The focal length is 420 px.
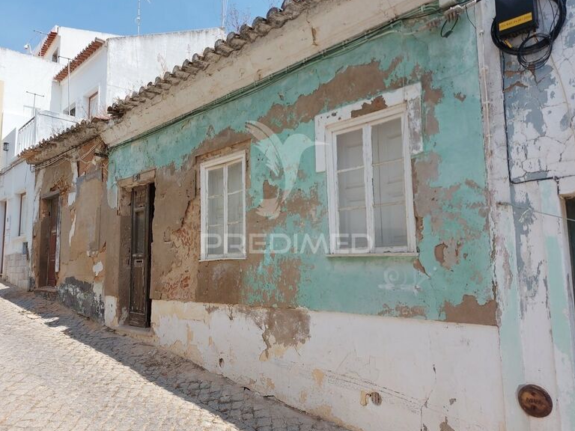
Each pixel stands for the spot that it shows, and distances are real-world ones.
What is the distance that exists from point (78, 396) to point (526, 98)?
5.12 meters

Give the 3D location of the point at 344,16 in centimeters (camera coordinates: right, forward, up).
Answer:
(56, 409, 195)

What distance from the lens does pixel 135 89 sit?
522 inches

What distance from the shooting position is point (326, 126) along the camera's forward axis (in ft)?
14.2

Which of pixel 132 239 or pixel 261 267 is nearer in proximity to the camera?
pixel 261 267

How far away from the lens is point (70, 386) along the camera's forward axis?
4823 mm

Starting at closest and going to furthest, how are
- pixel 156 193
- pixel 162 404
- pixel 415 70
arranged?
pixel 415 70
pixel 162 404
pixel 156 193

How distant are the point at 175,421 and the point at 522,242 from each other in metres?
3.51

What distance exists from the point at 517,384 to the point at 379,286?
1.27 metres

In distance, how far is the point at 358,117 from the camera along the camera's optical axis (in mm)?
4062

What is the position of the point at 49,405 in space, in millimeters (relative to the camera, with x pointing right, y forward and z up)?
(-2398, 4230, -1921)

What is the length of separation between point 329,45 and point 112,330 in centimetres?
621

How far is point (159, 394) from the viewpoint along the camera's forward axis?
4.83m

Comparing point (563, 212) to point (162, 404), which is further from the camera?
point (162, 404)

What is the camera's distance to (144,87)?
6.46 m

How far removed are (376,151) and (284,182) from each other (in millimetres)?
1171

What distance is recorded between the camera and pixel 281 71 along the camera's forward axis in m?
4.83

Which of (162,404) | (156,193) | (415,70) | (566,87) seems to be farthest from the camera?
(156,193)

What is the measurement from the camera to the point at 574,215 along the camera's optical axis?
2972 millimetres

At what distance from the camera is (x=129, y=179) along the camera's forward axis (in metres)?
7.49

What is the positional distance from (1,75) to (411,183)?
16.4 meters

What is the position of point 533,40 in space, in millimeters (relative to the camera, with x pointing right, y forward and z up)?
(1794, 3061, 1281)

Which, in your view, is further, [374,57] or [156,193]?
[156,193]
